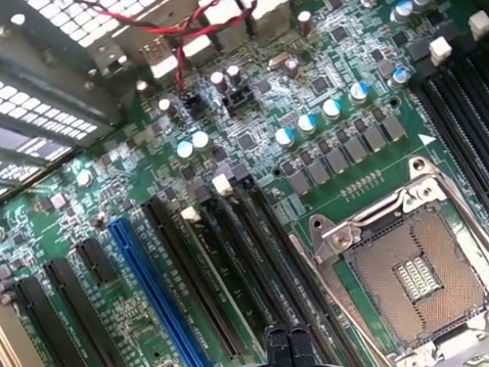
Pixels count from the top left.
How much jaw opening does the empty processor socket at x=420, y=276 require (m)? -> 0.048 meters
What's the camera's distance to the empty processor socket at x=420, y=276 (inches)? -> 7.7 inches
